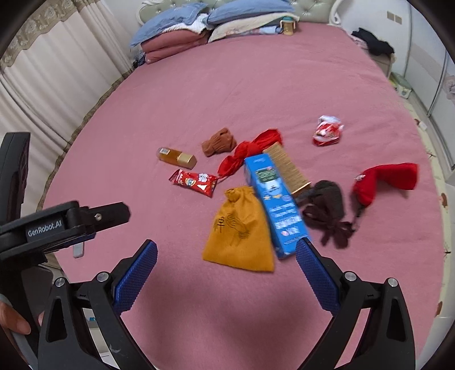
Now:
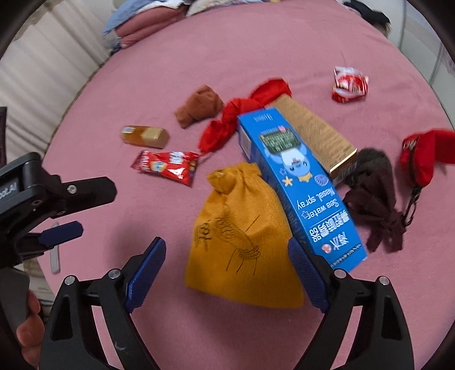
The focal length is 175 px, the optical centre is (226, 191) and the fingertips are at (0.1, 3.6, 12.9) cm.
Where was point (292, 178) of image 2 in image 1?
[270, 196]
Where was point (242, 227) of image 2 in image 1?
[241, 219]
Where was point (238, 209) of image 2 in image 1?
[240, 210]
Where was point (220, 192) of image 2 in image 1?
[230, 200]
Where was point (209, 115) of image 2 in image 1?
[226, 150]
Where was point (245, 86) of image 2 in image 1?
[252, 129]
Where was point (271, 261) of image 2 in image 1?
[255, 239]
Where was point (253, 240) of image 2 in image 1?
[246, 226]
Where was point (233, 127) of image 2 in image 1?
[241, 161]
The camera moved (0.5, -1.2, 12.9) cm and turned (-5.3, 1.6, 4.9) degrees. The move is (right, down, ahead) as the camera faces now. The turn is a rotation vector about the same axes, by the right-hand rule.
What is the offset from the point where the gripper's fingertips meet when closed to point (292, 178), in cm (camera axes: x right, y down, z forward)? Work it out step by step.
Same point in image 1: (270, 196)
Lens distortion: too large to triangulate
Depth ~ 13.3 cm
Right of the camera ~ 5.3 cm
Down from the camera ~ -1.0 cm
From the fingertips = (right, down, depth) - fingertips = (5.3, -1.0, 13.3) - (0.1, 3.6, 12.9) = (5.2, -4.6, 0.4) cm
Between the fingers? no
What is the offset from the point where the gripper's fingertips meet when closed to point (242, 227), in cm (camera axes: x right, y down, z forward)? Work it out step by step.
Same point in image 1: (241, 219)
Lens distortion: small
Without the rotation = (241, 219) rotated by (5.3, -1.6, -4.9) degrees = (238, 201)
Parallax in y = 201 - 227 = -26 px
Pixels from centre = 201 - 191 = 10 px
Depth = (focal length * move down - pixels from centre * move ahead) / parallax = (175 * (-1.2) - 10 * 12.9) / (-26) = (-210 - 129) / (-26) = -339 / (-26) = 13.0 cm
Right of the camera = (x - centre x) * depth / focal length = (242 - 226) * 13.0 / 175 = 1.2 cm
Down from the camera = (y - centre y) * depth / focal length = (227 - 191) * 13.0 / 175 = 2.7 cm
From the fingertips = (right, down, depth) - fingertips = (1.2, 2.7, 13.0) - (0.1, 3.6, 12.9) = (1.1, -0.9, 0.1) cm
Between the fingers? yes
